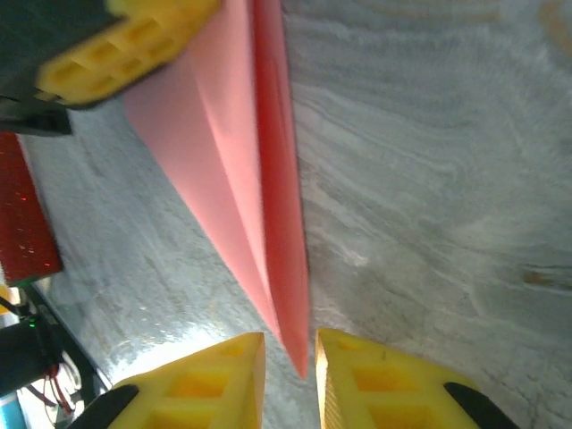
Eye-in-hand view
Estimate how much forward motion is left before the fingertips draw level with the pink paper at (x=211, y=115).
approximately 0.059 meters

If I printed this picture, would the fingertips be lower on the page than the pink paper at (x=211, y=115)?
yes

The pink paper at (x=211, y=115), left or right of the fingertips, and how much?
0.028 meters to the left

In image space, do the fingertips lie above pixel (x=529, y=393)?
yes

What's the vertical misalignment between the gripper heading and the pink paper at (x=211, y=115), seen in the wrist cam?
0.051 meters up

